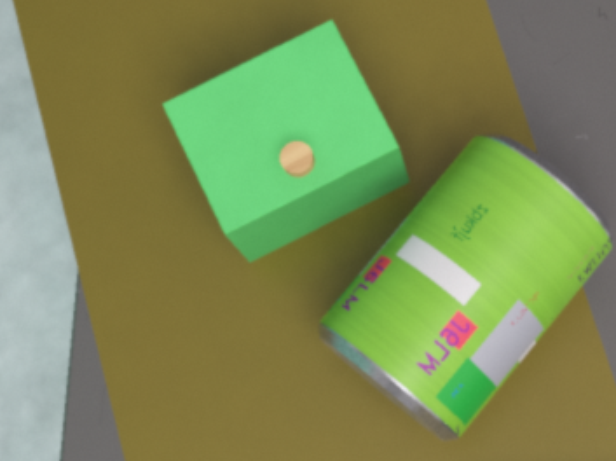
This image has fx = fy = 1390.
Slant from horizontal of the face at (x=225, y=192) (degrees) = 0
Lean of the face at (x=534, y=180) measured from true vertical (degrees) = 89
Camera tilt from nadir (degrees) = 17
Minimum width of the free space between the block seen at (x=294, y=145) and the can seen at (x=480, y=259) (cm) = 2
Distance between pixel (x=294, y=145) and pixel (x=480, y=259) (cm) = 9
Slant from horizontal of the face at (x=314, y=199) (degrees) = 89
